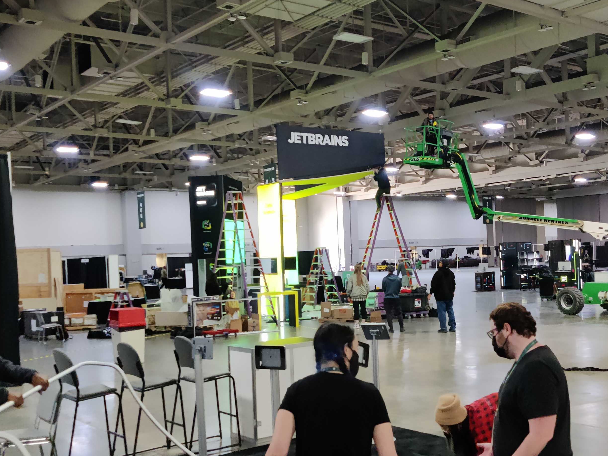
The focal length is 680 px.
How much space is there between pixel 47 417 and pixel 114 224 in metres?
24.8

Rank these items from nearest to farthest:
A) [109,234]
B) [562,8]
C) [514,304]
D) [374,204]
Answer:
[514,304] < [562,8] < [109,234] < [374,204]

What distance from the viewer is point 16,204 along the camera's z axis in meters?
26.5

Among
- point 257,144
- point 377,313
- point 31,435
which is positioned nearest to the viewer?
point 31,435

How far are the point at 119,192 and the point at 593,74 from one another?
20.8m

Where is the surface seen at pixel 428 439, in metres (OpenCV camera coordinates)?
(1.07, 1.82, 5.76)

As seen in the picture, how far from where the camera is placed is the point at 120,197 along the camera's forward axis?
2906cm

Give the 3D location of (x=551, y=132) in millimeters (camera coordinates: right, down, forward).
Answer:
(7667, -2950, 21307)

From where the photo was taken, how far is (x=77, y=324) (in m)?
17.1

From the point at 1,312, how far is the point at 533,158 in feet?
66.7

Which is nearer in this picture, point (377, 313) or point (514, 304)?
point (514, 304)

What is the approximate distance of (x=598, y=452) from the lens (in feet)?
17.2

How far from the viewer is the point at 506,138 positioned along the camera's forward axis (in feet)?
65.8

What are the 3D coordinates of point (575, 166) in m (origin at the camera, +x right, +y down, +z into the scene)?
(9.36, -2.11, 23.58)

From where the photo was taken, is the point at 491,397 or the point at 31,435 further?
the point at 31,435

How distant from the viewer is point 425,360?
32.2 ft

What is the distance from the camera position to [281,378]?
19.8ft

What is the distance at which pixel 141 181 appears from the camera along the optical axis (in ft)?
93.4

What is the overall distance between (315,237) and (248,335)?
15630 mm

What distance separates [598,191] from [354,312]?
2539cm

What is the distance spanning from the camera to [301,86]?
48.1 feet

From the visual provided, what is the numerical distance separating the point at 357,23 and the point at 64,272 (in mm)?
19096

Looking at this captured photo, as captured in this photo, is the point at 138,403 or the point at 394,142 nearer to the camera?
the point at 138,403
